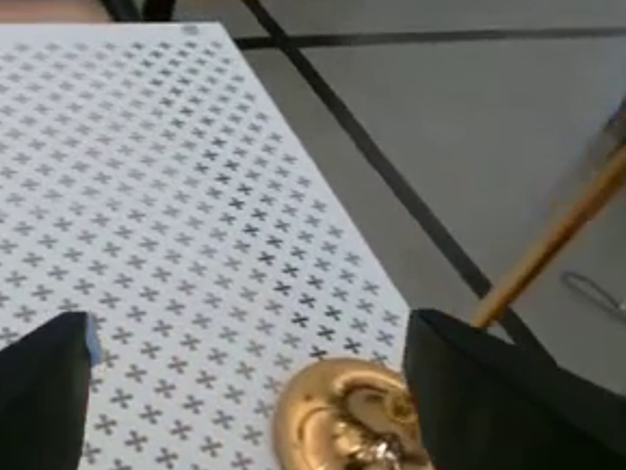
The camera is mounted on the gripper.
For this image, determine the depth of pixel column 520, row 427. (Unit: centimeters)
8.2 centimeters.
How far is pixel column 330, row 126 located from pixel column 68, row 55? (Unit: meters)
1.804 meters.
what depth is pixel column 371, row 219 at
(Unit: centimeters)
190.0 centimeters.
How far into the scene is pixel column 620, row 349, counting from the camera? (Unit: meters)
1.885 meters.
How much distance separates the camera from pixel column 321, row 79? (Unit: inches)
89.8 inches.
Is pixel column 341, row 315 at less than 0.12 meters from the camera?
No.
